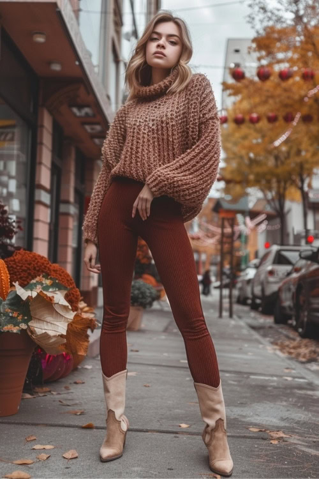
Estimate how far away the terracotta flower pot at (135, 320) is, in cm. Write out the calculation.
Edge pixels: (137, 306), (133, 331)
Physical size ≈ 36.8 cm
Apparent size = √((137 - 133)² + (331 - 306)²) = 25 px
Focal length ≈ 570 px
Depth = focal length · physical size / apparent size = 570 · 36.8 / 25 = 839.0 cm
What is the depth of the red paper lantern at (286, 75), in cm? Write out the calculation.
Edge pixels: (278, 74), (292, 74)
Physical size ≈ 32.2 cm
Apparent size = 292 - 278 = 14 px
Depth = focal length · physical size / apparent size = 570 · 32.2 / 14 = 1311.0 cm
